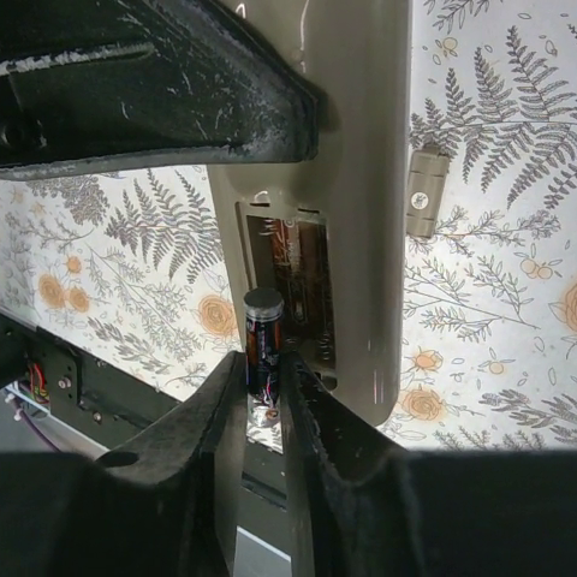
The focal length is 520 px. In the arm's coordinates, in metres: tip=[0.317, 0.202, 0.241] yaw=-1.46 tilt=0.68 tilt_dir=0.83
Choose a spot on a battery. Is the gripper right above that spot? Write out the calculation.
Battery: at (262, 327)
Spot straight below the gripper: (434, 202)
Error right in the image ≈ 0.006 m (measured in the arm's xy plane; from this camera angle, the point appears left of the landing spot)
Error up in the image ≈ 0.015 m (measured in the arm's xy plane; from this camera angle, the point appears below the landing spot)
Image right, in the arm's axes = (cos(yaw), sin(yaw)) = (cos(-1.46), sin(-1.46)) = (0.111, -0.994)
Image up, in the arm's axes = (-sin(yaw), cos(yaw)) = (0.994, 0.111)
Move = error right × image right + error up × image up = 0.006 × (0.111, -0.994) + 0.015 × (0.994, 0.111) = (0.016, -0.004) m
New position = tip + move = (0.317, 0.202) + (0.016, -0.004) = (0.333, 0.198) m
Length of the move = √(0.016² + (-0.004)²) = 0.016 m
Lined up (within 0.02 m)? 0.016 < 0.02, so yes
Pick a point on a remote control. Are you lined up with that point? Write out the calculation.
Remote control: at (370, 241)
Spot straight below the gripper: (434, 202)
Error right in the image ≈ 0.032 m (measured in the arm's xy plane; from this camera angle, the point appears left of the landing spot)
Error up in the image ≈ 0.041 m (measured in the arm's xy plane; from this camera angle, the point appears below the landing spot)
Image right, in the arm's axes = (cos(yaw), sin(yaw)) = (cos(-1.46), sin(-1.46)) = (0.111, -0.994)
Image up, in the arm's axes = (-sin(yaw), cos(yaw)) = (0.994, 0.111)
Move = error right × image right + error up × image up = 0.032 × (0.111, -0.994) + 0.041 × (0.994, 0.111) = (0.044, -0.027) m
New position = tip + move = (0.317, 0.202) + (0.044, -0.027) = (0.361, 0.175) m
Length of the move = √(0.044² + (-0.027)²) = 0.052 m
Lined up (within 0.02 m)? 0.052 ≥ 0.02, so no
